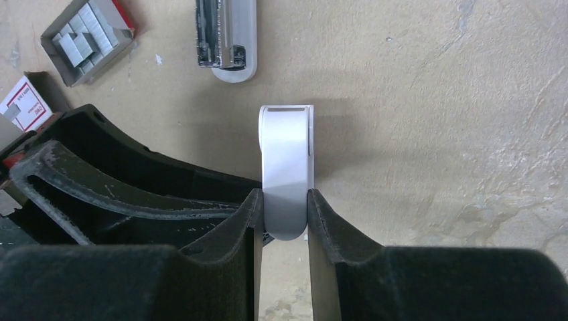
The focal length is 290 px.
Estimate the depth separation of the stapler at pixel x=231, y=40 relative to the spot at pixel x=79, y=277. Report lengths in cm. Answer in a sentence. -> The stapler at pixel x=231, y=40 sits deeper in the scene than the spot at pixel x=79, y=277, by 12.8 centimeters.
What distance separates the staples at pixel x=80, y=40 from the camera? Report lengths in cm. Answer in a sentence. -> In camera coordinates, the staples at pixel x=80, y=40 has a depth of 20.4 centimeters.
Estimate the real-world distance between the stapler at pixel x=231, y=40 and the staples at pixel x=80, y=40. Report lengths in cm. Answer in a sentence. -> The stapler at pixel x=231, y=40 and the staples at pixel x=80, y=40 sit about 12.6 centimeters from each other.
Is the spot at pixel x=97, y=55 further away from the camera than the spot at pixel x=380, y=72? (yes/no) -> yes
